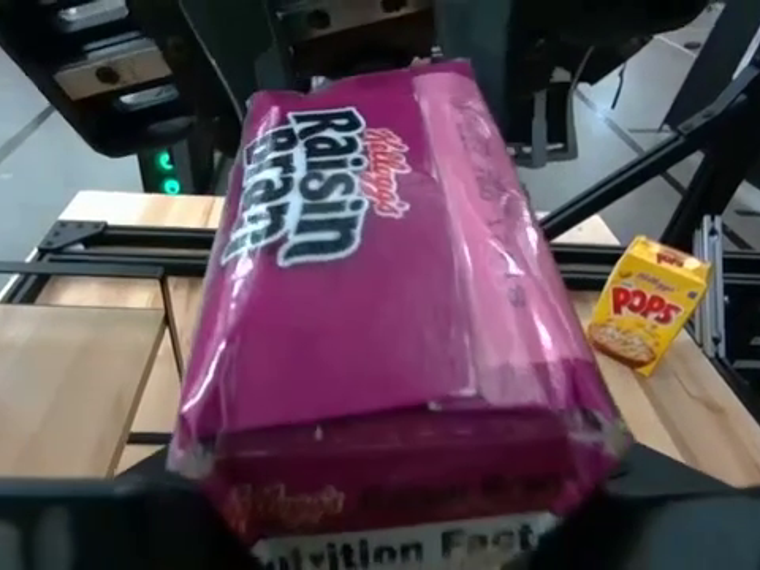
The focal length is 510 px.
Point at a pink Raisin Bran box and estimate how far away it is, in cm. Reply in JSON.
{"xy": [399, 428], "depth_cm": 5.4}
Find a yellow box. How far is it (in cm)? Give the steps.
Position in the image: (656, 284)
Endpoints: (617, 358), (675, 251)
Span in the image = √((675 - 617)² + (358 - 251)²) = 122 px
Physical span ≈ 12.5 cm
Distance from the camera = focal length × physical span / span in the image = 510 × 12.5 / 122 = 52.3 cm
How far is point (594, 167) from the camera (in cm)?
266.4
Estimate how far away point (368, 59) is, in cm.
15.7
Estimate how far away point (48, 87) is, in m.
0.144
